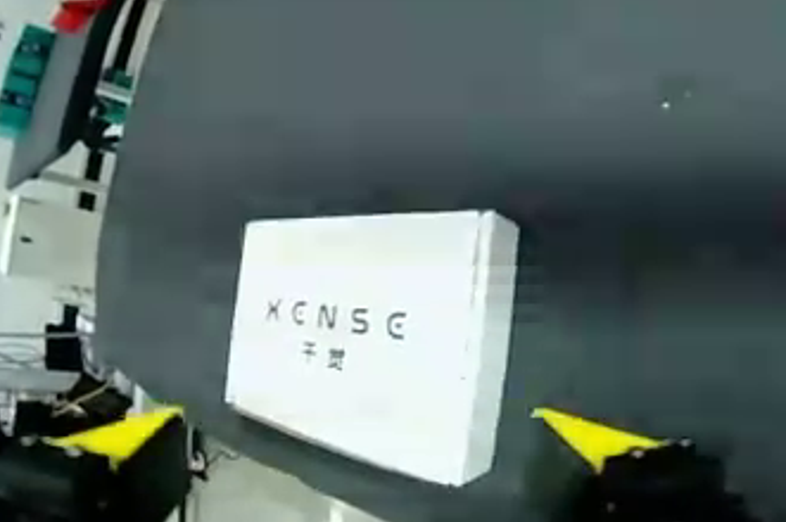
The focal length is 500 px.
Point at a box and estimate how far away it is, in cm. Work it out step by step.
Pixel: (378, 330)
Opposite edges: (356, 458), (385, 213)
Size in the image = √((385 − 356)² + (458 − 213)²) = 247 px
True size ≈ 15.0 cm
Depth = focal length × true size ÷ size in the image = 500 × 15.0 ÷ 247 = 30.4 cm
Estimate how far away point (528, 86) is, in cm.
28.6
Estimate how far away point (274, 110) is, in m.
0.464
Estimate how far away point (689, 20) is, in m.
0.217
